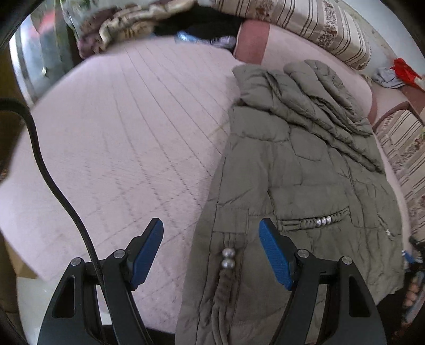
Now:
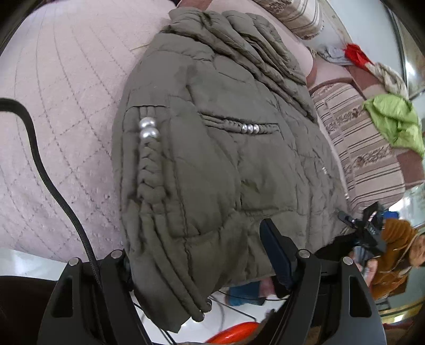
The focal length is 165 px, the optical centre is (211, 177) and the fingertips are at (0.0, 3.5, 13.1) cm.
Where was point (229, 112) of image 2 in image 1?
[306, 211]
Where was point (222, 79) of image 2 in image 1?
[301, 165]
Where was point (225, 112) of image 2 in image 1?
[302, 212]
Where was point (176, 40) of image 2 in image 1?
[254, 121]
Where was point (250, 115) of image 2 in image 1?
[324, 207]
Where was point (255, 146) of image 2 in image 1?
[326, 237]
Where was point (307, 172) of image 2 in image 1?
[370, 245]
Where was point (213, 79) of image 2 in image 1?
[292, 170]
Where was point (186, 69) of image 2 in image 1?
[268, 164]
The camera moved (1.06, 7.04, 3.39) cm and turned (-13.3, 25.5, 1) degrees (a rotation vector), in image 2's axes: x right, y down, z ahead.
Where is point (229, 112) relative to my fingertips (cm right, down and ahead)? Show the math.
In image 1: (306, 211)
Lens distortion: too large to triangulate
Depth by eye ≈ 17.2 cm
Right of the camera ≈ 2.1 cm
Down from the camera ≈ -7.2 cm
Offset = (right, down, depth) - fingertips = (2.1, -7.2, 17.2) - (0.0, 3.5, 13.1) = (2.1, -10.7, 4.1) cm
Would closing now pinch that exact spot? no
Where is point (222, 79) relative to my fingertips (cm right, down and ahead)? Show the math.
In image 1: (301, 165)
Lens distortion: too large to triangulate
Depth by eye ≈ 19.7 cm
Right of the camera ≈ 1.6 cm
Down from the camera ≈ -13.6 cm
Offset = (right, down, depth) - fingertips = (1.6, -13.6, 19.7) - (0.0, 3.5, 13.1) = (1.6, -17.1, 6.6) cm
Would closing now pinch that exact spot? no
